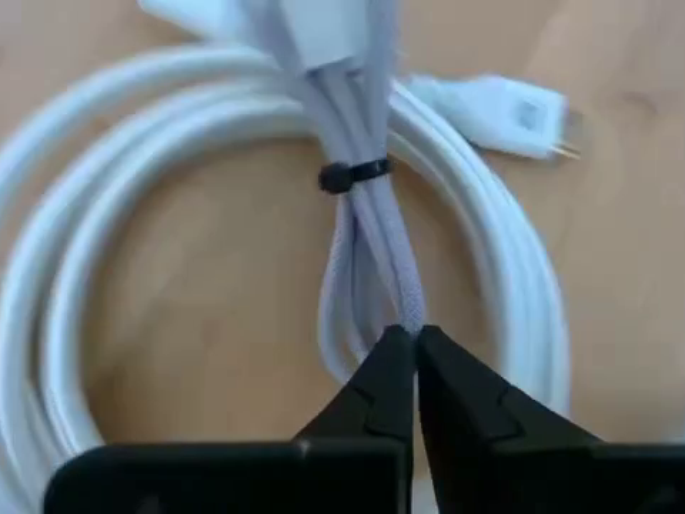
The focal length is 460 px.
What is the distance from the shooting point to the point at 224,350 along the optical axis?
12.0cm

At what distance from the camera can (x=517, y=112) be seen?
4.84 inches

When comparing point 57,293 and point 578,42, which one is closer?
point 57,293

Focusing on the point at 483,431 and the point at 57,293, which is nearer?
the point at 483,431

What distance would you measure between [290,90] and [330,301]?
0.172ft

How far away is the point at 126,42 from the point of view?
0.123 meters

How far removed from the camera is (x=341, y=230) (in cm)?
11.6

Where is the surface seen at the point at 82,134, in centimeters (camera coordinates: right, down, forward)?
(-6.4, -3.0, 11.6)

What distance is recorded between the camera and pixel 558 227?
135mm

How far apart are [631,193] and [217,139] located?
124 mm

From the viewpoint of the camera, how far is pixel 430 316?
12.9 cm

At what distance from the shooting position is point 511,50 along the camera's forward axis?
0.138 metres

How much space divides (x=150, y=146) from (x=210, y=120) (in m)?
0.015

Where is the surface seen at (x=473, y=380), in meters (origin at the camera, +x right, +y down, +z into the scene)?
(0.022, 0.021, 0.075)

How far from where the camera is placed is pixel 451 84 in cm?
12.3

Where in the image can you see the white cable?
(371, 229)

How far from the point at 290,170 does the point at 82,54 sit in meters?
0.060

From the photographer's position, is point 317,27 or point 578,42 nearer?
point 317,27
